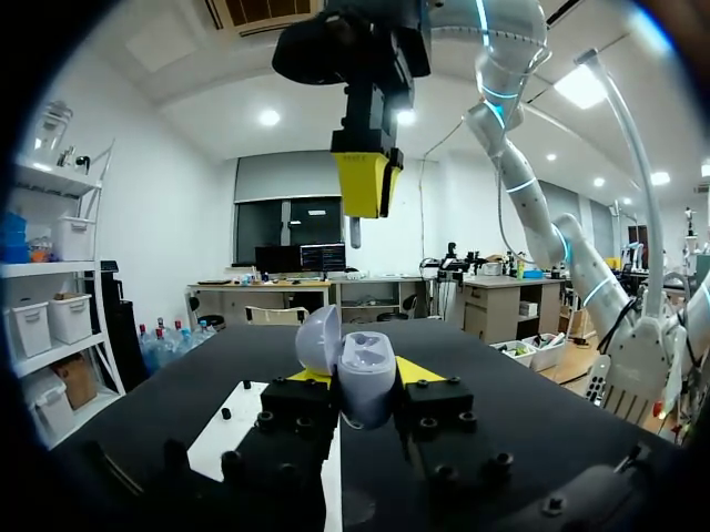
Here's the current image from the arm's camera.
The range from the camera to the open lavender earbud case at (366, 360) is 0.10m.
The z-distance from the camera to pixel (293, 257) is 2.70m.
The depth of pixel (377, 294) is 2.83m.
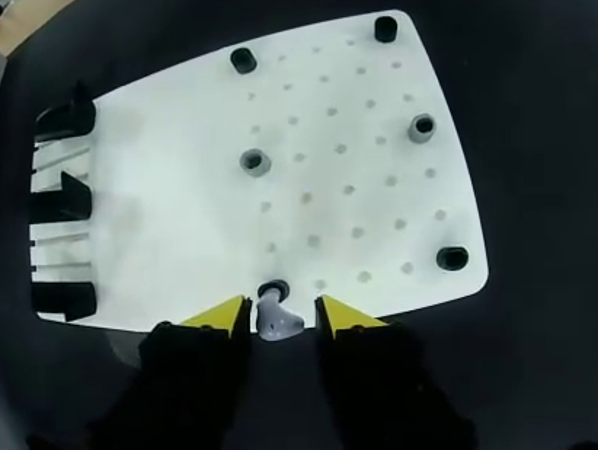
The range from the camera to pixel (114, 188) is 0.16m.
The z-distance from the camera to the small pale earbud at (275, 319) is 0.10m.
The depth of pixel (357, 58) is 0.14m.
